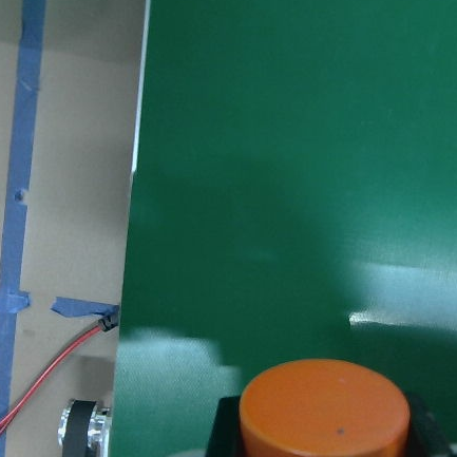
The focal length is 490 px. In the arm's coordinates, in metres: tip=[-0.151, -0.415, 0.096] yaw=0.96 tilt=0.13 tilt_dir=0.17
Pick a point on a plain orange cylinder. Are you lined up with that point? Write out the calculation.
Plain orange cylinder: at (324, 420)
Spot straight below the gripper: (306, 386)
Offset right in the image ≈ -0.003 m
Offset up in the image ≈ 0.019 m, ignoring height (the point only appears below the landing spot because of the viewpoint)
Image right, in the arm's axes = (cos(yaw), sin(yaw)) = (cos(0.96), sin(0.96)) = (0.574, 0.819)
Image up, in the arm's axes = (-sin(yaw), cos(yaw)) = (-0.819, 0.574)
Move = offset right · image right + offset up · image up = -0.003 · (0.574, 0.819) + 0.019 · (-0.819, 0.574) = (-0.017, 0.008) m
New position = tip + move = (-0.151, -0.415) + (-0.017, 0.008) = (-0.168, -0.407) m
Length of the move = √((-0.017)² + 0.008²) = 0.019 m
Lined up (within 0.02 m)? 0.019 < 0.02, so yes
